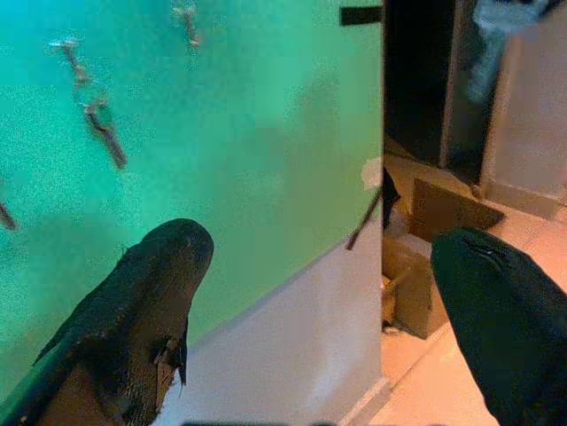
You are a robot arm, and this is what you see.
What's the camera depth reading for pixel 487,307? I need it in centimeters. Round it.
Answer: 8 cm
Pixel 335,250 — depth? I need it in centimeters. Round it.
Answer: 51 cm
What depth would a depth sensor at the camera report for pixel 474,222? I need it in centimeters. Round it.
Answer: 101 cm
I need to know which of pixel 101,287 and pixel 342,101 is farther from the camera.
Answer: Pixel 342,101
Please tell me the depth of pixel 312,66 as seen from the camera. I need it in centimeters. Round it.
Answer: 36 cm
If I'm looking through this camera, how far away is pixel 324,182? I need it in centimeters. Round it.
Answer: 43 cm
